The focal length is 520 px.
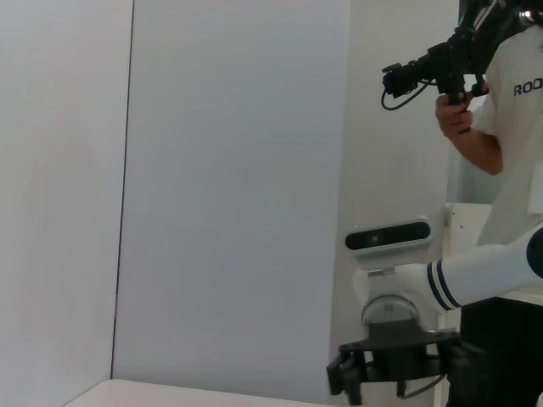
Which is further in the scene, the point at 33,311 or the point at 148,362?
the point at 148,362

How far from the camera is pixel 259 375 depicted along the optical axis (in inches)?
36.83

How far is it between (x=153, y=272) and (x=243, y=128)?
0.31m

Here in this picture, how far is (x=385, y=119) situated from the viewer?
1.94 metres

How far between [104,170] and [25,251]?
24.1 cm

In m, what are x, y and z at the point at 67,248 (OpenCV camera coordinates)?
(-0.298, 0.065, 0.783)

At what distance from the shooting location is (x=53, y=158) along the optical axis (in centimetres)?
73.0

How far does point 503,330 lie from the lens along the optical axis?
120.5 centimetres

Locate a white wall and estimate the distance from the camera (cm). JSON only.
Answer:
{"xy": [228, 186], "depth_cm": 94.4}

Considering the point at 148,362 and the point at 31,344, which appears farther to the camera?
the point at 148,362

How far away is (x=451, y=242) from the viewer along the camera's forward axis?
1869 millimetres

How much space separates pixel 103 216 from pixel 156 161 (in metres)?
0.14

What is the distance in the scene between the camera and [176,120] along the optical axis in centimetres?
95.1

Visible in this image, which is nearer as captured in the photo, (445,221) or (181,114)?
(181,114)

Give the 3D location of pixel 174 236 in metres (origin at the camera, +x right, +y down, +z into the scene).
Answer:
(-0.168, 0.057, 0.951)

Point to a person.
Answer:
(501,109)

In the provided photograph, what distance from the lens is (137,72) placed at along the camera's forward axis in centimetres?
95.4

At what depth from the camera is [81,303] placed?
0.83 metres

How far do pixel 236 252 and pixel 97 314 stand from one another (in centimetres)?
25.9
